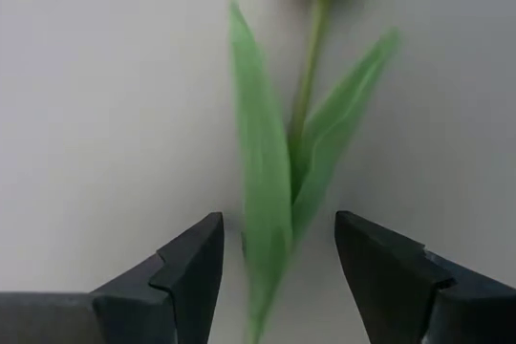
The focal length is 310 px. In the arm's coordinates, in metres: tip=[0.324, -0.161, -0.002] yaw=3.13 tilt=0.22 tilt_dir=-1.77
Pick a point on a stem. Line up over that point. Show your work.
Stem: at (311, 66)
Going straight down, the gripper lands at: (277, 228)
Gap right in the picture: about 0.011 m
Gap up in the picture: about 0.056 m
Picture right, in the arm's axes = (cos(yaw), sin(yaw)) = (cos(3.13), sin(3.13)) = (-1.000, 0.012)
Picture up, in the arm's axes = (-sin(yaw), cos(yaw)) = (-0.012, -1.000)
Move = gap right * picture right + gap up * picture up = 0.011 * (-1.000, 0.012) + 0.056 * (-0.012, -1.000) = (-0.012, -0.056) m
New position = tip + move = (0.324, -0.161) + (-0.012, -0.056) = (0.312, -0.217) m
Distance to move = sqrt((-0.012)^2 + (-0.056)^2) = 0.057 m
Lined up to begin with (within 0.02 m)? 0.057 >= 0.02, so no
